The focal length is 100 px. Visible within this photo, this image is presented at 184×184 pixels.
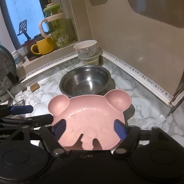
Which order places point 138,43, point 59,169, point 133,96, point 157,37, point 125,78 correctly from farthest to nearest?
point 125,78 → point 133,96 → point 138,43 → point 157,37 → point 59,169

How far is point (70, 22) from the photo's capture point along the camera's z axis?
491mm

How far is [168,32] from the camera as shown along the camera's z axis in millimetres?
161

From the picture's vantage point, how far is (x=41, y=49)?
0.469 m

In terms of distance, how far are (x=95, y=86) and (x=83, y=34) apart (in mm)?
306

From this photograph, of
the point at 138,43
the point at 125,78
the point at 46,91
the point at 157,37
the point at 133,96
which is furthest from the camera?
the point at 46,91

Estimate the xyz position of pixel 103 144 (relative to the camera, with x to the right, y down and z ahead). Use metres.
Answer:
(0.028, 0.129, 0.237)

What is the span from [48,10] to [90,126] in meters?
0.540

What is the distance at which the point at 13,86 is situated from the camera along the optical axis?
18.28 inches

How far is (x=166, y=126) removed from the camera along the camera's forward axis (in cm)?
24.6

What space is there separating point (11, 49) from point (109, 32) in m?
0.532

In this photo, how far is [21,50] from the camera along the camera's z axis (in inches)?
18.70

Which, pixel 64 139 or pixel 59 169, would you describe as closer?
pixel 59 169

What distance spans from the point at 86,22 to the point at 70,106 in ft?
1.458

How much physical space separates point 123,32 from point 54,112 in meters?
0.345

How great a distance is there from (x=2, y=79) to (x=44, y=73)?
9.81 inches

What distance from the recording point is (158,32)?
0.188 meters

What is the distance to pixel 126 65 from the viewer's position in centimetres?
38.4

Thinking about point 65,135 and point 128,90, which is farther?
point 128,90

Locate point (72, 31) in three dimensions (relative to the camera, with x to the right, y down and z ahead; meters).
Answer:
(-0.109, -0.347, 0.528)

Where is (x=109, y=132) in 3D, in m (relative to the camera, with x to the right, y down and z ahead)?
(0.046, 0.104, 0.255)

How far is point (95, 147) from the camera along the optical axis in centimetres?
23.6

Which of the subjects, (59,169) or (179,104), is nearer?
(59,169)
